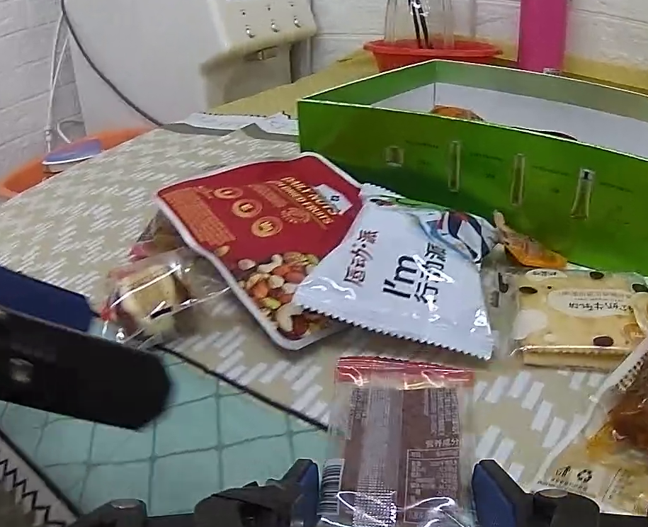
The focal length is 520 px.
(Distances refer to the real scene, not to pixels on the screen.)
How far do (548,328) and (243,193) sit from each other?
16.7 cm

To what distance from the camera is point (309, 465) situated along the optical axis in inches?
4.97

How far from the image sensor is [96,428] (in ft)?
0.62

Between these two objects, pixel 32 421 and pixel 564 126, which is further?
pixel 564 126

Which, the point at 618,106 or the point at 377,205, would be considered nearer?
the point at 377,205

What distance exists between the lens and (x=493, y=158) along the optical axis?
268 millimetres

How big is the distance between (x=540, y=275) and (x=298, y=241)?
0.378ft

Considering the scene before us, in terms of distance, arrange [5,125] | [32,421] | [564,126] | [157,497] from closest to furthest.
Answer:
[157,497] → [32,421] → [564,126] → [5,125]

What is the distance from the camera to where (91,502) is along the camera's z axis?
15.8 centimetres

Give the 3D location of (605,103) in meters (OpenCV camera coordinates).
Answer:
(0.232, -0.145, 0.390)

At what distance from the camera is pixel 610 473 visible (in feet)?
0.46

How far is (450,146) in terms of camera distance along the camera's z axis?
28.0 centimetres

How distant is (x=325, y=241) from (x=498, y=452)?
133 millimetres

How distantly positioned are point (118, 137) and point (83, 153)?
0.09 meters

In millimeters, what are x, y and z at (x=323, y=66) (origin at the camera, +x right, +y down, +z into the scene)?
(-9, -355, 910)

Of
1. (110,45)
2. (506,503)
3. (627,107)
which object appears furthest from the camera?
(110,45)

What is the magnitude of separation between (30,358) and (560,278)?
0.22 metres

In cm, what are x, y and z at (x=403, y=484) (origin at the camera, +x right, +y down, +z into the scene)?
(2.2, 6.2, 14.0)

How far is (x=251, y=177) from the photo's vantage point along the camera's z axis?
0.30m

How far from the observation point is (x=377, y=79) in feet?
1.31

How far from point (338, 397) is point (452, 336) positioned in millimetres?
54

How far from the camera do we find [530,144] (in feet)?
0.82

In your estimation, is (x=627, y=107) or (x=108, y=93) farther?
(x=108, y=93)
